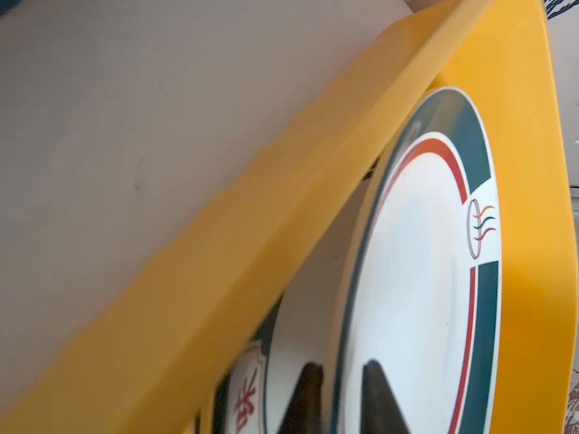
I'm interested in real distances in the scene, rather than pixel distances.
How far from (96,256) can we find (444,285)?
0.158 meters

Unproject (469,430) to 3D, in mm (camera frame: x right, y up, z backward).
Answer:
(97, -105, -194)

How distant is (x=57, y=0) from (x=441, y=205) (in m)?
0.163

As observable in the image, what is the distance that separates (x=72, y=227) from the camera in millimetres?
104

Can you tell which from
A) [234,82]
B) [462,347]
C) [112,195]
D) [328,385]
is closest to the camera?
[328,385]

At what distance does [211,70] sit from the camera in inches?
4.87

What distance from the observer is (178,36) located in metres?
0.115

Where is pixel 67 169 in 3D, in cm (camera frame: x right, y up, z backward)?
(-5.6, 1.2, -10.2)

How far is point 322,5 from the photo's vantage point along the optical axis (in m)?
0.153

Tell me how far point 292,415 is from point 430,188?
11.7cm

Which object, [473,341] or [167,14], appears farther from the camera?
[473,341]

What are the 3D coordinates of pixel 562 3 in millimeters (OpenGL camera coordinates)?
(174, 127, -195)

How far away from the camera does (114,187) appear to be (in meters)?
0.109

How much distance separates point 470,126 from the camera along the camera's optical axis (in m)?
0.167

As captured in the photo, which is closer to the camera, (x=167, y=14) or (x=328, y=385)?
(x=328, y=385)

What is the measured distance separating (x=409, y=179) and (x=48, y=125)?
12.3cm

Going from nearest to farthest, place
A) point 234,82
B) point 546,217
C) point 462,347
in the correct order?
1. point 234,82
2. point 462,347
3. point 546,217

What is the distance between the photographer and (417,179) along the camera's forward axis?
15.4 cm

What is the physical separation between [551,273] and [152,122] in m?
0.278

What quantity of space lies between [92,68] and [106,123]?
14 mm

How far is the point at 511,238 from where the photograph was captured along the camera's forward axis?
0.255 m

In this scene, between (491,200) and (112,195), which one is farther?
(491,200)

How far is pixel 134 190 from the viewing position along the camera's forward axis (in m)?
0.113
